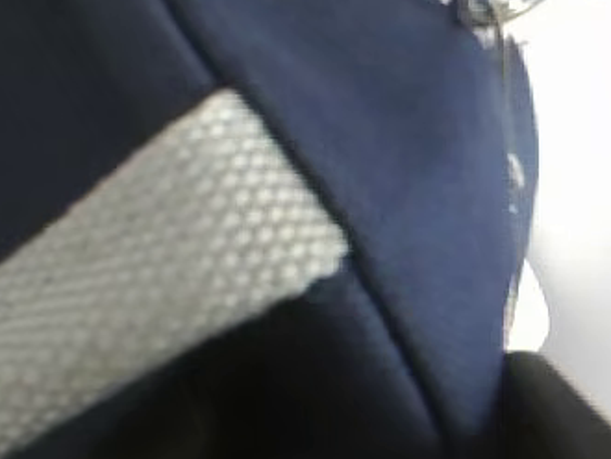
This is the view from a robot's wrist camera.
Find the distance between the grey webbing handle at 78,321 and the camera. 91mm
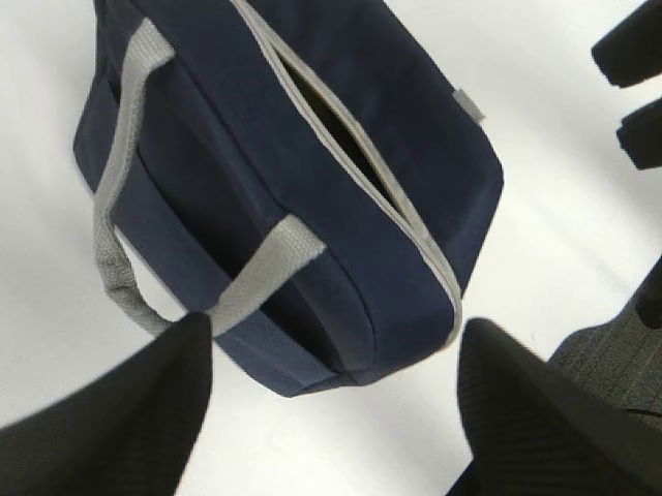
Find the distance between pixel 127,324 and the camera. 381mm
